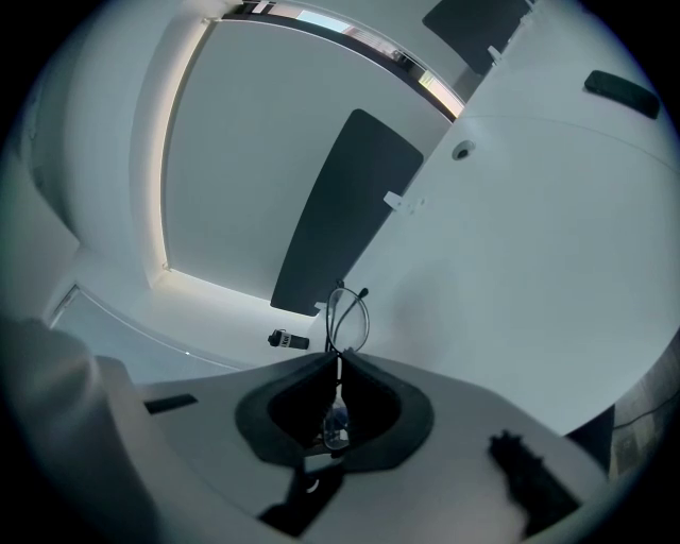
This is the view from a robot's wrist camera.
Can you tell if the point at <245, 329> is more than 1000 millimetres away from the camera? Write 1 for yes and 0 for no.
0
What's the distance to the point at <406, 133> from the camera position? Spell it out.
three hundred eighty-six millimetres
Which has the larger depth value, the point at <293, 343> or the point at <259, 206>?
the point at <293, 343>
